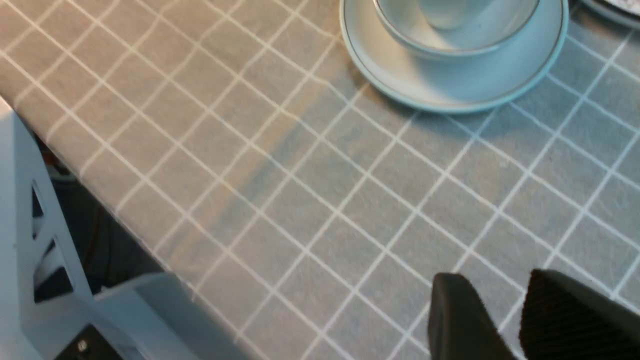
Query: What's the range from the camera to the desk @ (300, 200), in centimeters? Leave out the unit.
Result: 36.3
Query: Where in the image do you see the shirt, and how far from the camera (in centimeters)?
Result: Not in view
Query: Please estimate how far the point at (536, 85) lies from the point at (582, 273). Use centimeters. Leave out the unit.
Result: 15.1
